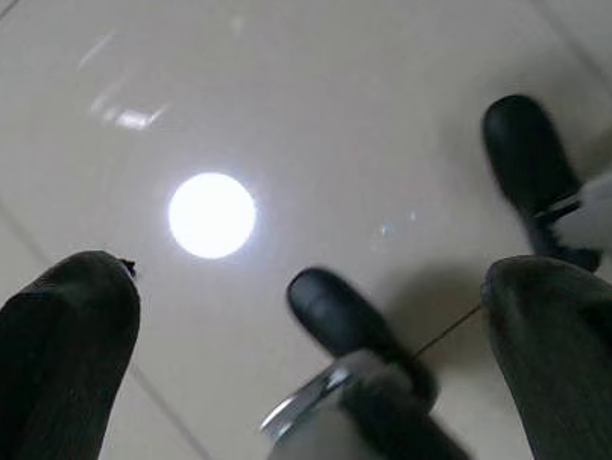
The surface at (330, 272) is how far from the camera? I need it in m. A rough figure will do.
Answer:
approximately 0.63 metres
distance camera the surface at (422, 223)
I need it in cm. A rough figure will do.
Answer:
approximately 67 centimetres
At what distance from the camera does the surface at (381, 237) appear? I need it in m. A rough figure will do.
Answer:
approximately 0.68 metres
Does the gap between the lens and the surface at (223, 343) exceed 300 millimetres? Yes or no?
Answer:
yes
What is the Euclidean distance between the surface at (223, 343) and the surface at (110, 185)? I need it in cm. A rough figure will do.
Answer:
approximately 22 centimetres
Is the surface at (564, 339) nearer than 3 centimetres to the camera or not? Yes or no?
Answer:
no
